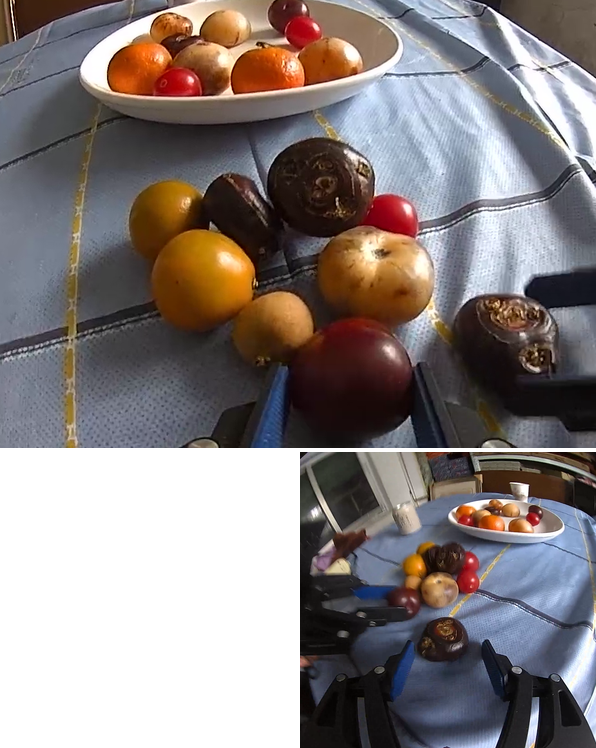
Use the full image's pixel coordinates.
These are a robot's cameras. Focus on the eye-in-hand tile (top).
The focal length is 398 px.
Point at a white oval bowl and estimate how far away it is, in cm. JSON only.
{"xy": [354, 79], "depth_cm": 21.3}
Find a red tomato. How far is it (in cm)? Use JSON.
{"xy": [393, 215], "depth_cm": 16.9}
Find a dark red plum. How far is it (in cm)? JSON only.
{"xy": [351, 370], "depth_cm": 10.9}
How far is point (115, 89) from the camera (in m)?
0.206
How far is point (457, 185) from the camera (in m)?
0.220
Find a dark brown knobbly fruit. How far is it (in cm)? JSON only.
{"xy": [506, 337], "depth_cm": 13.5}
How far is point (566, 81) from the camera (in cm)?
34.8
